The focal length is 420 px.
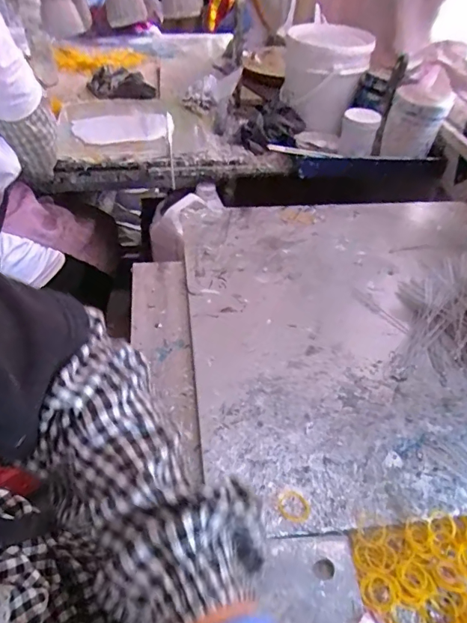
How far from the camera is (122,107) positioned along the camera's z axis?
1239 millimetres

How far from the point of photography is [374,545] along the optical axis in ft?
1.224

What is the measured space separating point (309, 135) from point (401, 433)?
32.96 inches

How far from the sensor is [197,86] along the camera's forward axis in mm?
1217

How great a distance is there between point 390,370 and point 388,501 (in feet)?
0.580

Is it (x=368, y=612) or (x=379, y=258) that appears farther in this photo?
(x=379, y=258)

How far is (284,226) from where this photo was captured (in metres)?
0.772

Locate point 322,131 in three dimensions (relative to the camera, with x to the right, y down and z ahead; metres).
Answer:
(0.211, -0.417, 1.062)

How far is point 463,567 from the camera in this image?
367 millimetres

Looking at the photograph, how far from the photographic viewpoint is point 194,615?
0.187 metres

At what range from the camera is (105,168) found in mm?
955

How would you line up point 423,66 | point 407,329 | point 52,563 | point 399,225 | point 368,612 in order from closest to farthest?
point 368,612 < point 52,563 < point 407,329 < point 399,225 < point 423,66

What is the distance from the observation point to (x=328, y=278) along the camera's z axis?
0.677 m

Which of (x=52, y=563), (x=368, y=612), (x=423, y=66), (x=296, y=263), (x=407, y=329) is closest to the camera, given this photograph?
(x=368, y=612)

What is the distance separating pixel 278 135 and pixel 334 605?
0.953 m

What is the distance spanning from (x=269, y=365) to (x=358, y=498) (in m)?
0.190

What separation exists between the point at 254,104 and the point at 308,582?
1.269 meters

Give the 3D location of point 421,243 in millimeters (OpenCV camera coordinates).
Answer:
(325, -112, 752)

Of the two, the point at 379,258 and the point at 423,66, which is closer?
the point at 379,258

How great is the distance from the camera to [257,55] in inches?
59.38

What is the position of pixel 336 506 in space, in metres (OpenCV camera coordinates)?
(0.102, 0.194, 0.393)

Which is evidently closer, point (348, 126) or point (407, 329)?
point (407, 329)

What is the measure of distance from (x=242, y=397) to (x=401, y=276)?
335mm
